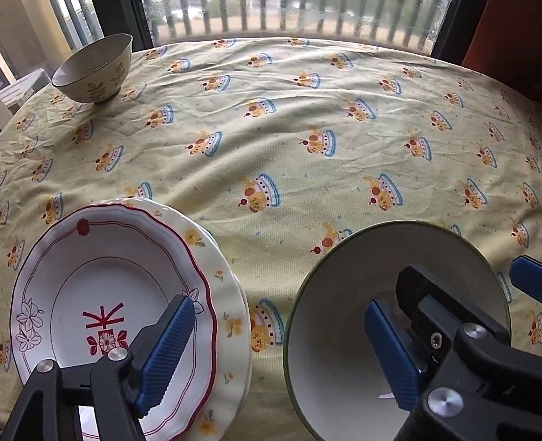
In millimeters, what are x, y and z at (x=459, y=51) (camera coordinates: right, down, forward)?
(456, -416, 460)

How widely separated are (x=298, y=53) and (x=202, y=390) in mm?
428

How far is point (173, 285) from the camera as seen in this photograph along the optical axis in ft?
0.555

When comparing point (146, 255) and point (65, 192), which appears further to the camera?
point (65, 192)

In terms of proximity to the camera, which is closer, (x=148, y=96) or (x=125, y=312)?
(x=125, y=312)

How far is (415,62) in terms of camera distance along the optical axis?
1.206 feet

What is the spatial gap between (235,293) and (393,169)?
0.201 meters

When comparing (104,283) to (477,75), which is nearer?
(104,283)

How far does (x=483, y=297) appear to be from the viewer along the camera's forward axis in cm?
11.6

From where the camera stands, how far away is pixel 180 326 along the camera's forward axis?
0.098 m

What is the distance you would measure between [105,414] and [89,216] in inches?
6.69

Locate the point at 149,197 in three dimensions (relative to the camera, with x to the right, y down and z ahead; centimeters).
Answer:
(-11.4, -2.2, 24.1)

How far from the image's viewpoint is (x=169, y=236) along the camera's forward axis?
17.0 cm

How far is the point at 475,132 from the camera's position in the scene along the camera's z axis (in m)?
0.299

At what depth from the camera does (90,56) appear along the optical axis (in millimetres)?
299

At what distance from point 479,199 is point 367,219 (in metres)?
0.152

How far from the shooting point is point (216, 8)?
155.4cm

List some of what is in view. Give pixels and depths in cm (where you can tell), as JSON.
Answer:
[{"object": "pale yellow tablecloth", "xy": [297, 146], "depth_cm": 27.3}, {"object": "cream plate", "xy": [225, 303], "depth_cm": 16.1}, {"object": "cream leaf-patterned bowl", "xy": [96, 70]}, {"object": "white plate", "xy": [96, 316], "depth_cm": 16.9}]
